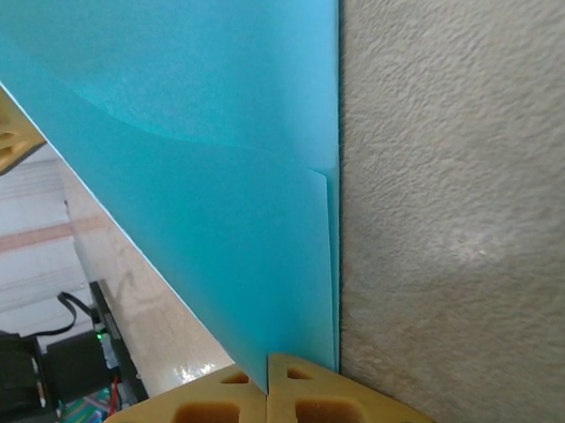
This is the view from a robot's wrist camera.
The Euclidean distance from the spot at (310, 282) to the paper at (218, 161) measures 1 in.
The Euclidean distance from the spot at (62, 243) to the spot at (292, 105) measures 28 in.
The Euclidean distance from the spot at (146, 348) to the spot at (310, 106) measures 11 in.
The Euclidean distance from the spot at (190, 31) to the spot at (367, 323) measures 2 in.
